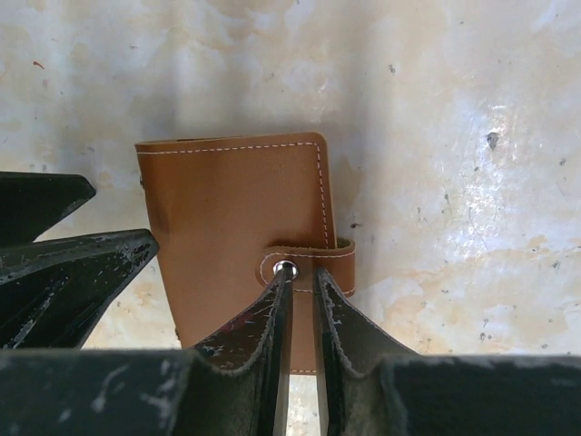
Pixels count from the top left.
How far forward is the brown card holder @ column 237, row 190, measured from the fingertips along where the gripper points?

1.1 inches ahead.

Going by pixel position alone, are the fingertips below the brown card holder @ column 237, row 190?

Yes.

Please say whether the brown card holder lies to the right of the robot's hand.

no

